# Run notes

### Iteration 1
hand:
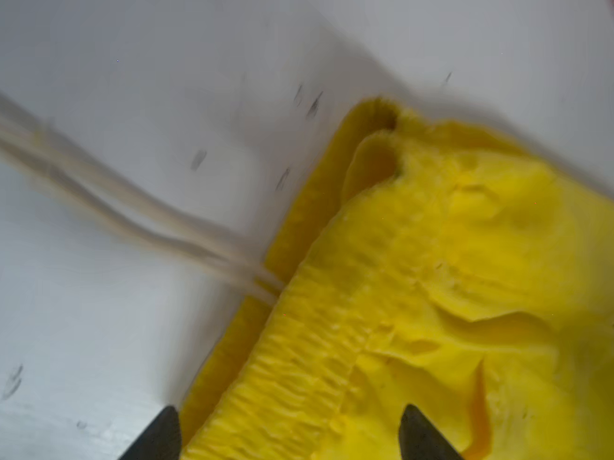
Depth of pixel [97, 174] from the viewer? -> 117 mm
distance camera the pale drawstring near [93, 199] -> 117 mm
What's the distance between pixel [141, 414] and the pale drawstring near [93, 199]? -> 90 mm

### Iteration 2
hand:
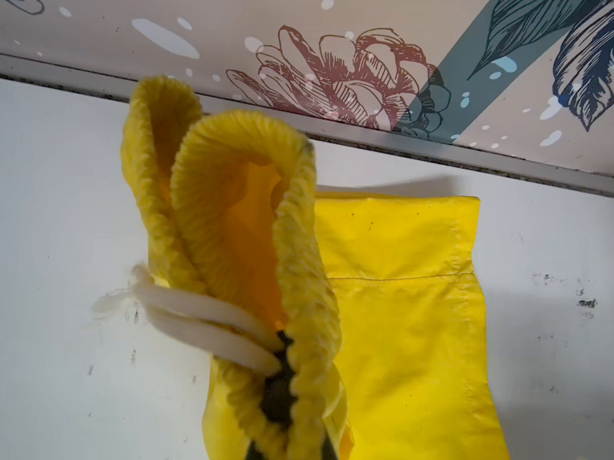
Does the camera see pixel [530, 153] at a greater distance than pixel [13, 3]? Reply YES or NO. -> YES
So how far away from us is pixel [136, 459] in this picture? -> 283 mm
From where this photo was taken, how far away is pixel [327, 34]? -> 309 mm
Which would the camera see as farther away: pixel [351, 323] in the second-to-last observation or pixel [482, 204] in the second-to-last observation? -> pixel [482, 204] in the second-to-last observation

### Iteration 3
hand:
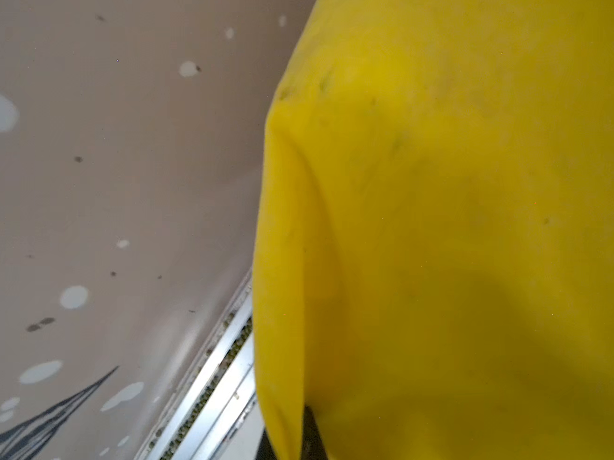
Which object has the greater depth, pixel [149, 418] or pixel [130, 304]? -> pixel [149, 418]
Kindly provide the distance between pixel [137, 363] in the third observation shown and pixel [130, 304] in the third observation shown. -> 56 mm

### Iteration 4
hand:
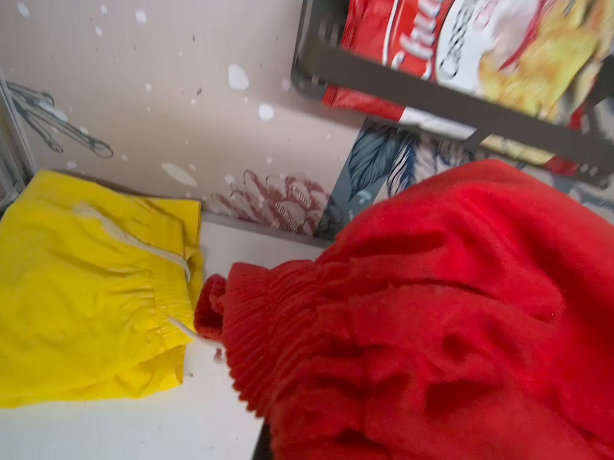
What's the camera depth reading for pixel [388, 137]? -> 528 mm
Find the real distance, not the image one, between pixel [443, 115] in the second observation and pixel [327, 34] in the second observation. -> 180 mm
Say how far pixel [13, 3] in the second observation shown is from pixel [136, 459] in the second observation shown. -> 423 mm
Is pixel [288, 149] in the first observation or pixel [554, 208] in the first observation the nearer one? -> pixel [288, 149] in the first observation
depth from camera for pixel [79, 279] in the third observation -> 117 mm
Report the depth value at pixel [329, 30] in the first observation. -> 154 mm
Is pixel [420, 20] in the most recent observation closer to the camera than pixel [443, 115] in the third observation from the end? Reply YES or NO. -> YES
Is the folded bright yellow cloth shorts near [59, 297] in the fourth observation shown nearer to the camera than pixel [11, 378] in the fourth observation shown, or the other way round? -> pixel [11, 378] in the fourth observation shown
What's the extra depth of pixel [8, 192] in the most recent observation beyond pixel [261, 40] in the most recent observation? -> 104 mm
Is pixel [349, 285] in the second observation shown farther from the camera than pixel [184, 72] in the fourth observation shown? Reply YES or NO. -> NO
